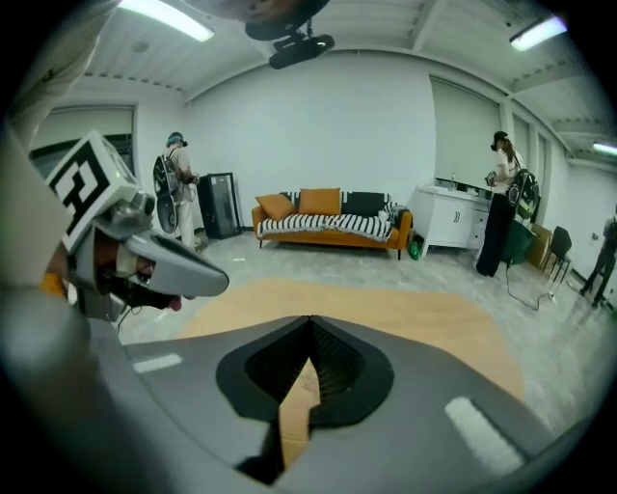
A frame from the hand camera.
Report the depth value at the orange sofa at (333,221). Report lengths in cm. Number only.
144.2
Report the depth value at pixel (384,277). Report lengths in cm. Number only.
119.9
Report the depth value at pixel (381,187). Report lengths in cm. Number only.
169.3
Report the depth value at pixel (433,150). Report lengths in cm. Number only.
131.3
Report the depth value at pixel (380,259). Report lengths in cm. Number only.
147.4
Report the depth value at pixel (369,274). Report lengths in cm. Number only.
125.6
